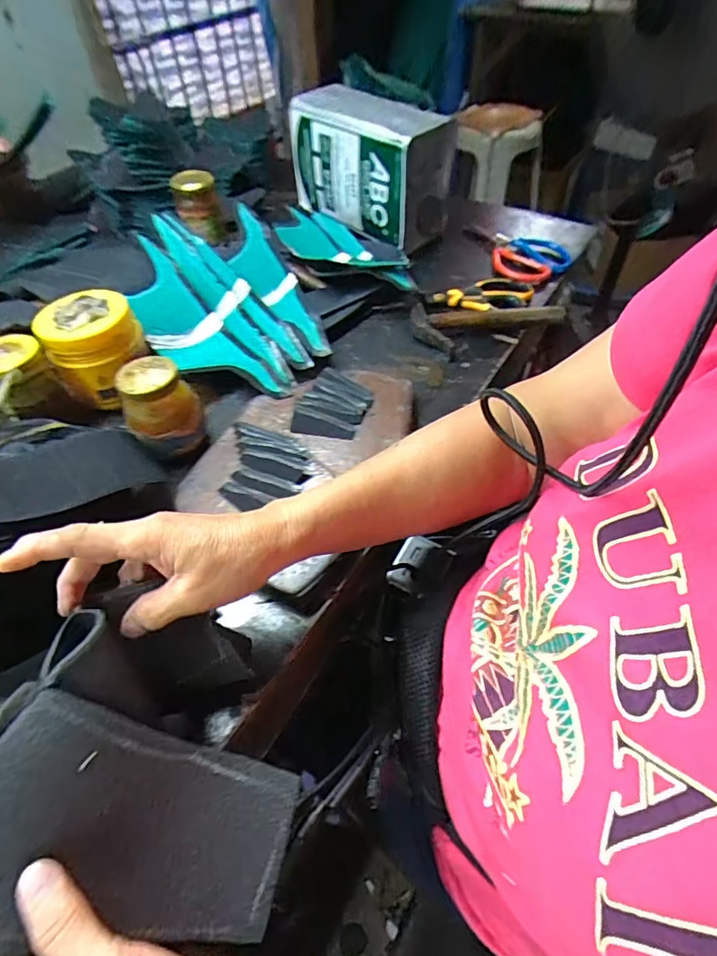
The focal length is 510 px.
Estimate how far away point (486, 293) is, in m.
0.65
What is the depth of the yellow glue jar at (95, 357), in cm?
54.6
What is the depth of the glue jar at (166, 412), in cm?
49.2
